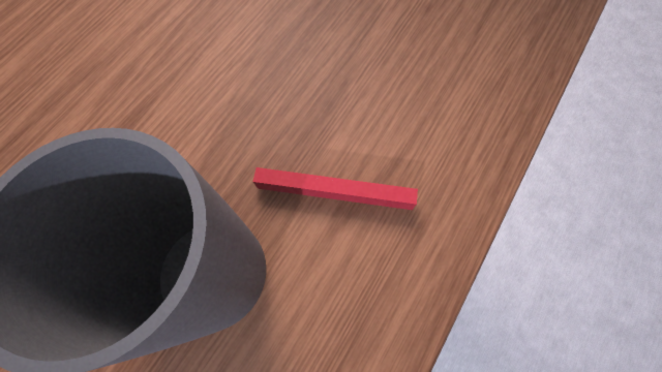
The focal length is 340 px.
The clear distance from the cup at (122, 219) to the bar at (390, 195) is 3.1 centimetres.
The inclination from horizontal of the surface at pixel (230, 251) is 89 deg.
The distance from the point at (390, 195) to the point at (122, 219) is 17.9 centimetres.
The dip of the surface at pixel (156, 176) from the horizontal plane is 88 deg.
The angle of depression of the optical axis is 70 deg.
